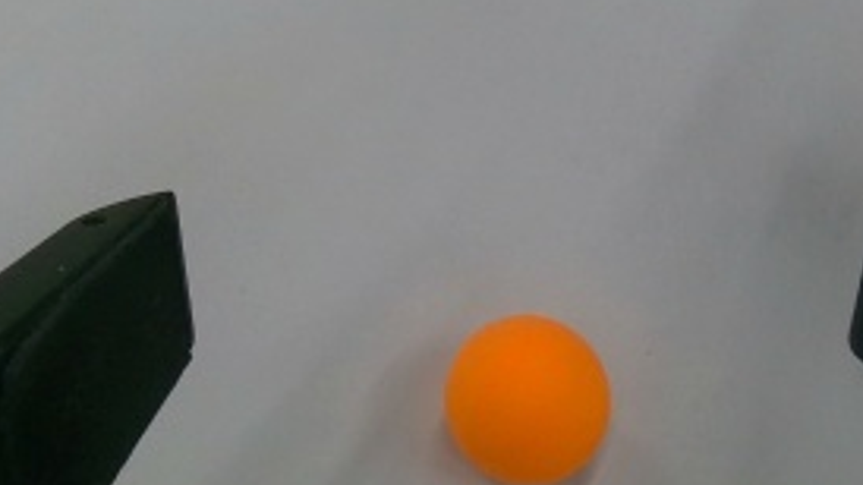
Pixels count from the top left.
* **the orange ball est. width:** 1.5 inches
